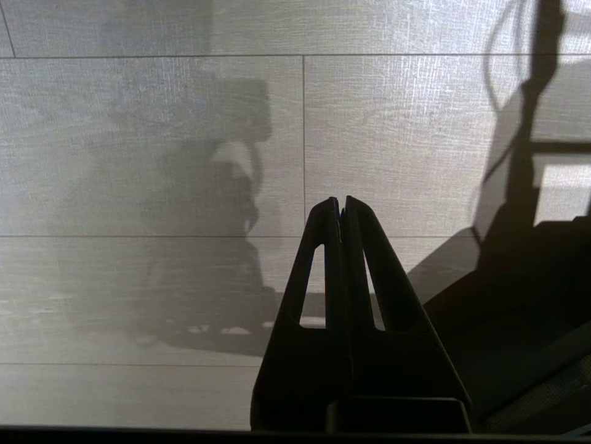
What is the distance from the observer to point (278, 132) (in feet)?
1.38

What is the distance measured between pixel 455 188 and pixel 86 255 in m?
0.44

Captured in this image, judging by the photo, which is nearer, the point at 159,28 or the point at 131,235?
the point at 159,28

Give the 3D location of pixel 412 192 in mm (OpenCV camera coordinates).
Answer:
(129, -32, 439)

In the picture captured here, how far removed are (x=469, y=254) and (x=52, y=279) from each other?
1.682 feet

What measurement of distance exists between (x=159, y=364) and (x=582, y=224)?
22.03 inches

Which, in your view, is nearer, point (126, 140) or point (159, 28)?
point (159, 28)

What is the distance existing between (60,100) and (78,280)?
0.723 ft

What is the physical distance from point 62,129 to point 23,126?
42 mm

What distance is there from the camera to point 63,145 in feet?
1.44

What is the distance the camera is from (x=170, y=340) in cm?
54.0

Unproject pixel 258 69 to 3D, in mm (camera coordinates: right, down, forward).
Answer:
(-35, -149, 396)

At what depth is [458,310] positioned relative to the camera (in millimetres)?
496

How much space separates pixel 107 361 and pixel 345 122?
17.92 inches

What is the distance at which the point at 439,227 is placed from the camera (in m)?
0.45

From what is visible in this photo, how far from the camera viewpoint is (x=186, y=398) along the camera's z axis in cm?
58.4

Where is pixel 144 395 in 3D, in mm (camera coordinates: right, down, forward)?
(-218, 252, 586)

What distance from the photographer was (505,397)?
31.6cm

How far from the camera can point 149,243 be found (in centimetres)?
48.0

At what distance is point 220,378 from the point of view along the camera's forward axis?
564 millimetres

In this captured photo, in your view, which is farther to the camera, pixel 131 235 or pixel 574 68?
pixel 131 235
